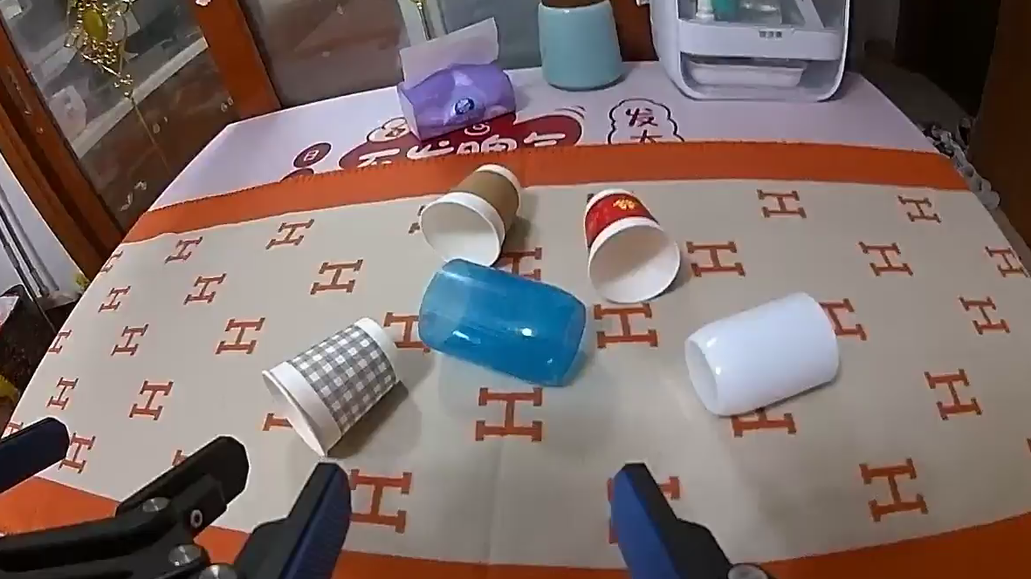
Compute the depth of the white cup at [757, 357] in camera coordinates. 29.6 cm
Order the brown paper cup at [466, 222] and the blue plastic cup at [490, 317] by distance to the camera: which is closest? the blue plastic cup
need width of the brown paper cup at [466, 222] 6.4 cm
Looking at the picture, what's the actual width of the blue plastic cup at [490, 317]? 6.7 cm
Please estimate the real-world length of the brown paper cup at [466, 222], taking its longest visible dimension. 9.4 cm
